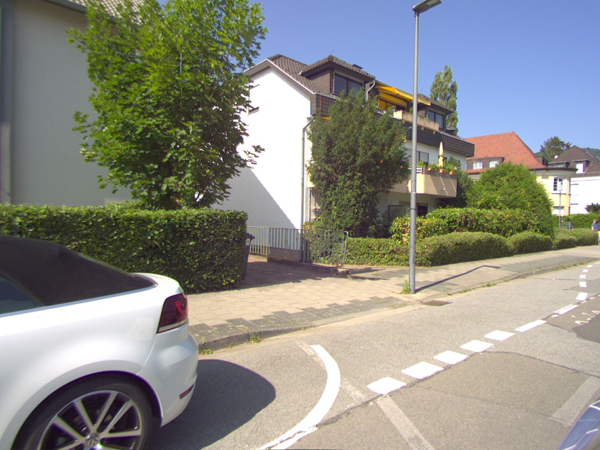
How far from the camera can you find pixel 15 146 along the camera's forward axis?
30.2 feet

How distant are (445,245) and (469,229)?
3.60 metres

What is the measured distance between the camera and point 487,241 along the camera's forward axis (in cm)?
1434

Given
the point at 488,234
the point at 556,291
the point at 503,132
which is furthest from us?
the point at 503,132

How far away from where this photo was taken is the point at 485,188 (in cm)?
1962

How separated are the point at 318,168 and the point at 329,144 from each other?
125 centimetres

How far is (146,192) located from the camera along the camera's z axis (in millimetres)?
7416

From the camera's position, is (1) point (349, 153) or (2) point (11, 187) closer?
(2) point (11, 187)

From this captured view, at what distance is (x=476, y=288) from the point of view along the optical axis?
28.4 ft

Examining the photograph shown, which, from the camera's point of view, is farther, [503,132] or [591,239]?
[503,132]

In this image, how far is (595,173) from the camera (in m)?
55.5

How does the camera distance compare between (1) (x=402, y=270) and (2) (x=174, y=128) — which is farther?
(1) (x=402, y=270)

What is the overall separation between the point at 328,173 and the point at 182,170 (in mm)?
7379

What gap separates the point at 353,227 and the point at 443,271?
402 cm

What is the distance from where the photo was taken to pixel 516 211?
708 inches

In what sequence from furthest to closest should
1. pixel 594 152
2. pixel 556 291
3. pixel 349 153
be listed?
pixel 594 152 > pixel 349 153 > pixel 556 291

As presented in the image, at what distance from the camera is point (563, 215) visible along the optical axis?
35.5 metres

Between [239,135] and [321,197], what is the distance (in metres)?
7.11

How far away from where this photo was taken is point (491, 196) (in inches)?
762

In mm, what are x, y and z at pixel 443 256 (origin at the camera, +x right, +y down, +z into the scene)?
(4739, 1006, 12298)

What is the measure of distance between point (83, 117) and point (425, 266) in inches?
383

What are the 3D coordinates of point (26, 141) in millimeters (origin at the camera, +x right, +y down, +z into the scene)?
(-6833, -1996, 9330)

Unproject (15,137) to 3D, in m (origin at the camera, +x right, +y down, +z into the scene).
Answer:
(-7.02, -2.08, 9.21)
